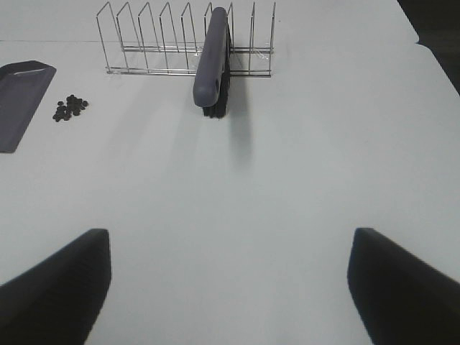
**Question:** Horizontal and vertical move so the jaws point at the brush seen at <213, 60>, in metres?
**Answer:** 0.013 m left and 0.028 m up

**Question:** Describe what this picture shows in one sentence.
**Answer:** A white surface holds a wire rack with a long dark brush-like object against it, a flat dark item and a small cluster of dark pieces at the left, and two blurry dark gripper fingers in the foreground.

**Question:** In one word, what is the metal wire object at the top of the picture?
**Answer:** Rack

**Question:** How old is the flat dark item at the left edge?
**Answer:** I can't tell its age from the photo.

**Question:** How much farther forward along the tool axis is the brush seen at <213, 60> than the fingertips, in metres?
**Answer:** 0.364 m

